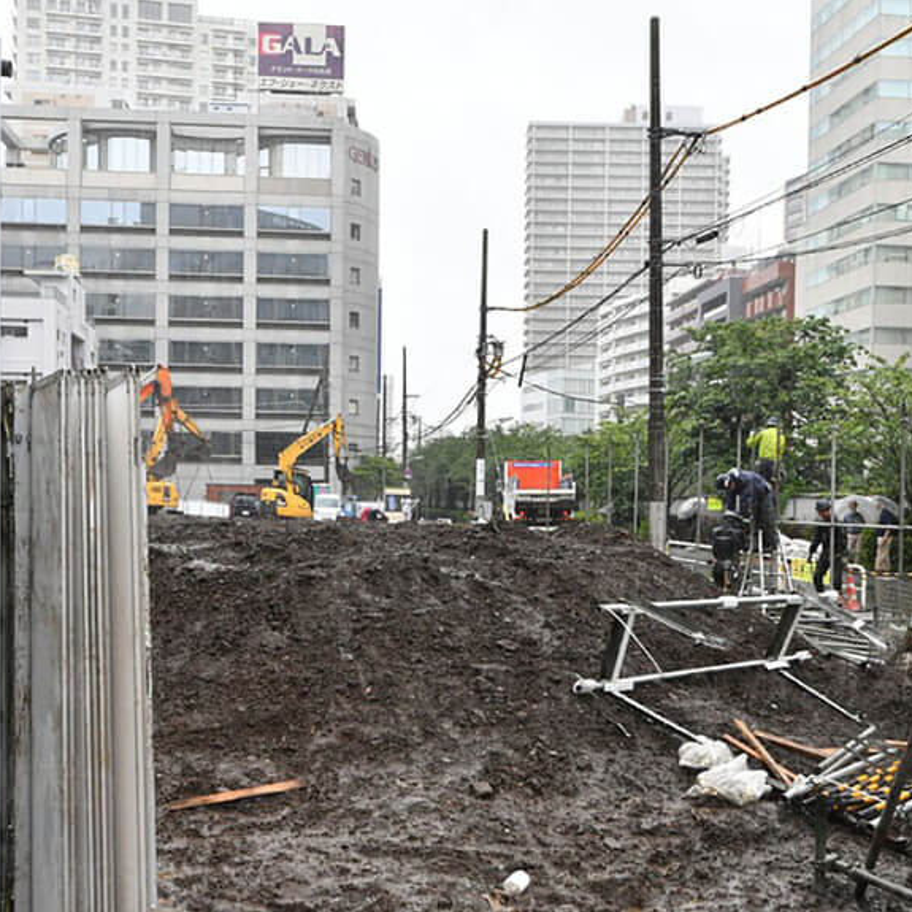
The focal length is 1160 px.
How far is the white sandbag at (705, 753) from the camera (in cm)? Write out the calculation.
Edges: (678, 764), (731, 748)
True size ≈ 39.1 cm
Size in the image = √((731 - 678)² + (764 - 748)²) = 55 px
Depth = focal length · true size / size in the image = 1160 · 39.1 / 55 = 824.7 cm
